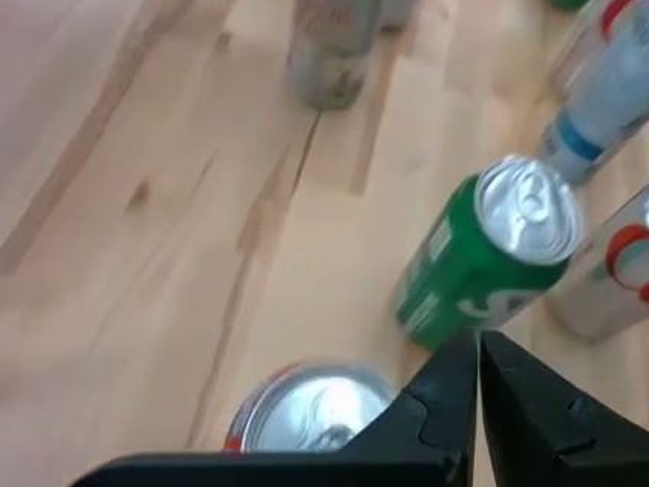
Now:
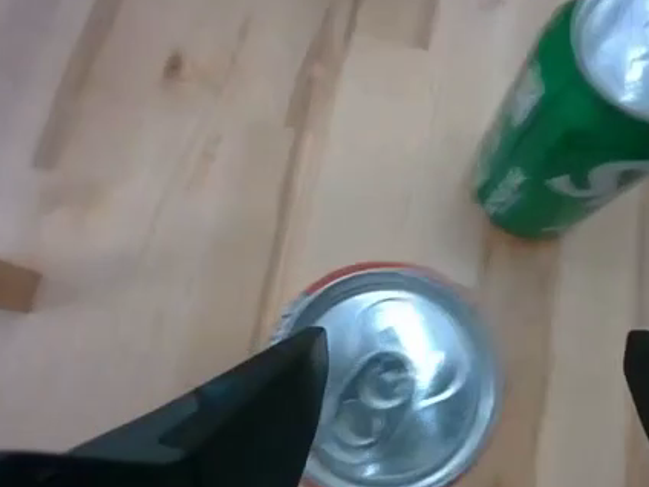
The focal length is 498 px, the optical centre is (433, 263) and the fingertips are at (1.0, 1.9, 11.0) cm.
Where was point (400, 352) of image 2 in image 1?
[344, 424]
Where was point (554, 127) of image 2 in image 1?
[460, 264]
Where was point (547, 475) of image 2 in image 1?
out of view
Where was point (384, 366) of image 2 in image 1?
[332, 433]
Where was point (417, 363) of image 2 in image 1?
[354, 430]
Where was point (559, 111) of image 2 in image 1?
[463, 252]
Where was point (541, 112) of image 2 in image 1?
[450, 252]
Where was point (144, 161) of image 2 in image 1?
[101, 273]
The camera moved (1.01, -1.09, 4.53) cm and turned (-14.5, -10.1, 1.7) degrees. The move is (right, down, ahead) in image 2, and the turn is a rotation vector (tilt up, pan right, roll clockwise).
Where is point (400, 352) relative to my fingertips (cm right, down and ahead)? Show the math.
Same point in image 1: (344, 424)
Lens distortion: small
Corrected for the turn = (344, 424) rotated by (14.5, 10.1, -1.7) degrees = (438, 292)
Parallax in y = 292 - 352 = -60 px
Pixels from centre = 292 - 263 = 29 px
Depth = (focal length * move down - pixels from centre * move ahead) / parallax = (498 * (-1.09) - 29 * 4.53) / (-60) = (-542.82 - 131.37) / (-60) = -674.19 / (-60) = 11.2 cm
Right of the camera = (x - centre x) * depth / focal length = (400 - 433) * 11.2 / 498 = -0.7 cm
Down from the camera = (y - centre y) * depth / focal length = (352 - 263) * 11.2 / 498 = 2.0 cm
Offset = (right, down, depth) - fingertips = (-0.7, 2.0, 11.2) - (1.0, 1.9, 11.0) = (-1.7, 0.1, 0.2) cm
Between the fingers? yes
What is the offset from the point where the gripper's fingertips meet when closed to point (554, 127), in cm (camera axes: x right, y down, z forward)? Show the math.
Same point in image 1: (460, 264)
Lens distortion: small
Corrected for the turn = (460, 264) rotated by (14.5, 10.1, -1.7) degrees = (551, 131)
Parallax in y = 131 - 127 = 4 px, too small to triangulate
Depth: about 16.3 cm
Right of the camera = (x - centre x) * depth / focal length = (554 - 433) * 16.3 / 498 = 4.0 cm
Down from the camera = (y - centre y) * depth / focal length = (127 - 263) * 16.3 / 498 = -4.5 cm
Offset = (right, down, depth) - fingertips = (4.0, -4.5, 16.3) - (1.0, 1.9, 11.0) = (3.0, -6.4, 5.3) cm
Between the fingers? no
